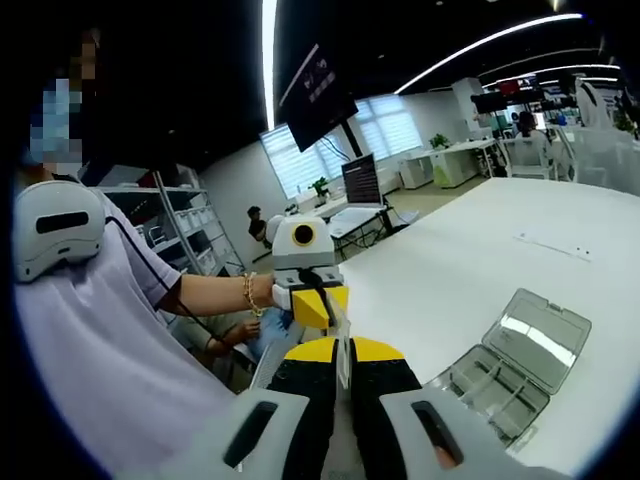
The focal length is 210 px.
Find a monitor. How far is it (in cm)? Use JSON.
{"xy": [358, 174], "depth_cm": 99.0}
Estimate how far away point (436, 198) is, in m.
3.362
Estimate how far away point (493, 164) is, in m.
2.991
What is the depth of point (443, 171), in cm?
344.8
